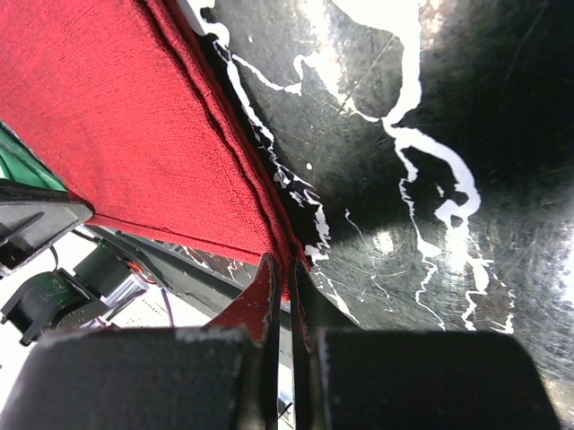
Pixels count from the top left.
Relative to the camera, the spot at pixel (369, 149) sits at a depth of 89 mm.
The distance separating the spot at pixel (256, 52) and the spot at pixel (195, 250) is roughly 207 mm.
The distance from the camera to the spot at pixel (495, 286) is 97 mm.
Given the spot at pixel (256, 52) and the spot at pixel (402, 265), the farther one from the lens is the spot at pixel (402, 265).
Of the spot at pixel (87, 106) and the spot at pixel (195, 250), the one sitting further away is the spot at pixel (195, 250).
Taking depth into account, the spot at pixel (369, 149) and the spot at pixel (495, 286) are 53 mm apart.
